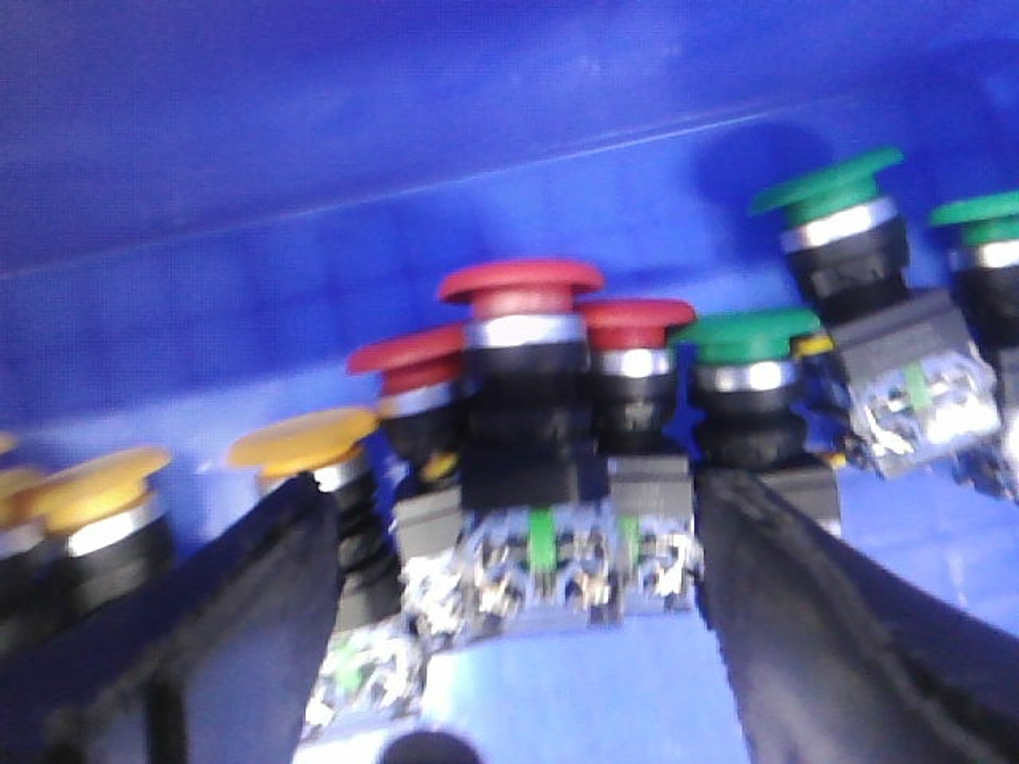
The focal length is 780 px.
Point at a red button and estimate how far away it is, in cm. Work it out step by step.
Location: (511, 287)
Endpoints: (439, 294), (605, 281)
Apparent span = sqrt((605 - 439)**2 + (294 - 281)**2) = 167 px
True span ~ 3.6 cm
Depth = focal length * true span / apparent span = 780 * 3.6 / 167 = 16.8 cm
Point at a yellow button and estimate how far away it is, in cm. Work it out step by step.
Location: (303, 444)
Endpoints: (229, 463), (376, 424)
Apparent span = sqrt((376 - 229)**2 + (463 - 424)**2) = 152 px
True span ~ 3.6 cm
Depth = focal length * true span / apparent span = 780 * 3.6 / 152 = 18.5 cm
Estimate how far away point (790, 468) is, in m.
0.19
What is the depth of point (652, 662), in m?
0.22
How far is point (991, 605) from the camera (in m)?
0.22
